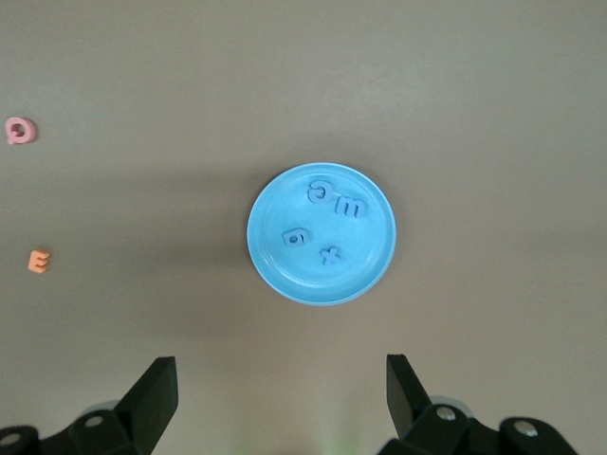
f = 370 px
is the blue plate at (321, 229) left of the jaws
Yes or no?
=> No.
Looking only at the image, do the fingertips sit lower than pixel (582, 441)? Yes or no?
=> No.
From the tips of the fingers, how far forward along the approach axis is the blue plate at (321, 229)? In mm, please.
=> 350
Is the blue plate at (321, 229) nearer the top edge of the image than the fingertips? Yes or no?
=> Yes.
